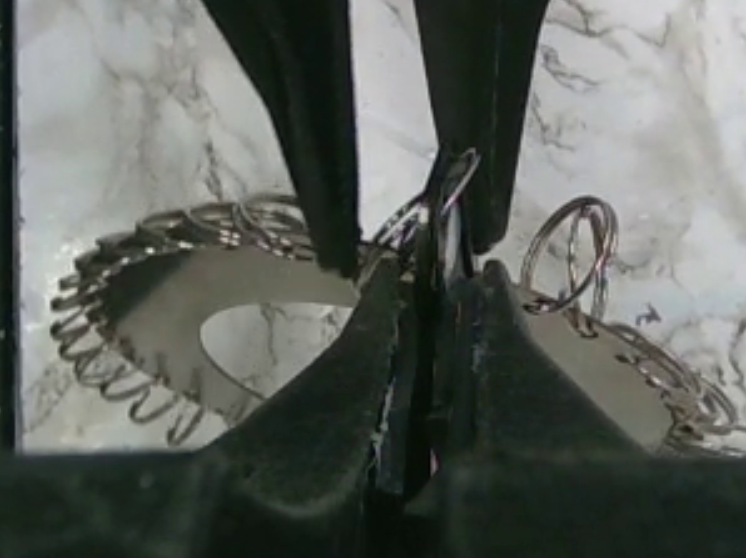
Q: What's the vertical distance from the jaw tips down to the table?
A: 0.182 m
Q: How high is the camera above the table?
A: 0.321 m
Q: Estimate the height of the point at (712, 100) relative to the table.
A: 0.000 m
